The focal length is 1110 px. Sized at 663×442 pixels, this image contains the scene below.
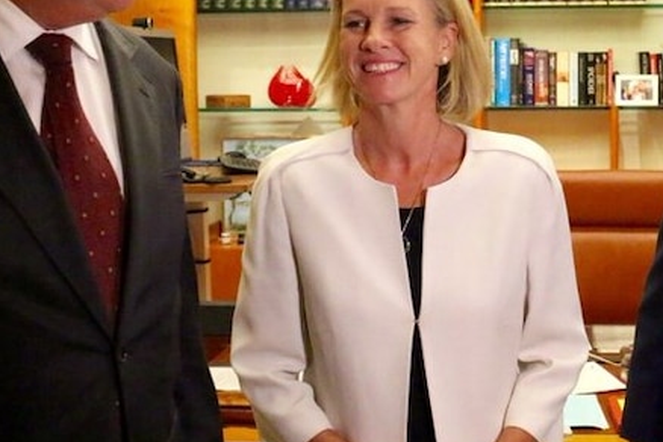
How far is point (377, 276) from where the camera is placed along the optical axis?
1.72m

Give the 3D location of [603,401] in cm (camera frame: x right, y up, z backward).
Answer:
(57, -38, -231)

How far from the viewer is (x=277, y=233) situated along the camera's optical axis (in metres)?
1.78

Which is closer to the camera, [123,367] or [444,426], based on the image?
[123,367]

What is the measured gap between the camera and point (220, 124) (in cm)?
560

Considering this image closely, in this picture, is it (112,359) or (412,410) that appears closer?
(112,359)

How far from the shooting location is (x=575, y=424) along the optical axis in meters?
2.18

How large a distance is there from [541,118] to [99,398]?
433 cm

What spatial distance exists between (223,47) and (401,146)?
3.92 metres

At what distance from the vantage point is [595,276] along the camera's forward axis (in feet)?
10.3

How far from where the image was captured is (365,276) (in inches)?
67.7

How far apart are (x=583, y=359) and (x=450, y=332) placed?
0.81ft

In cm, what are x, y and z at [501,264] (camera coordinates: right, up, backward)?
(27, -7, -173)

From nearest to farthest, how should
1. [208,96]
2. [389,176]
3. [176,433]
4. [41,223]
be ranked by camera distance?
[41,223] < [176,433] < [389,176] < [208,96]

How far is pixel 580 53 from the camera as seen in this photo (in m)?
5.10

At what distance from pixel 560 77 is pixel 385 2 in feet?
11.5

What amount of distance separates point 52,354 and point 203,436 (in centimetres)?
37

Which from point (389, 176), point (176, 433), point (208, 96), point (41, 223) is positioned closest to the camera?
point (41, 223)

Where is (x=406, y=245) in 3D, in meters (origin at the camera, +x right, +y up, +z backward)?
(0.12, -0.04, -1.75)

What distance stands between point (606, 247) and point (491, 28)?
238 cm

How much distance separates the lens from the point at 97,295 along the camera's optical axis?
1298mm

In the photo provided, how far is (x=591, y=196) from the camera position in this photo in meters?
3.17

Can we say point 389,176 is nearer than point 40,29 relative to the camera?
No
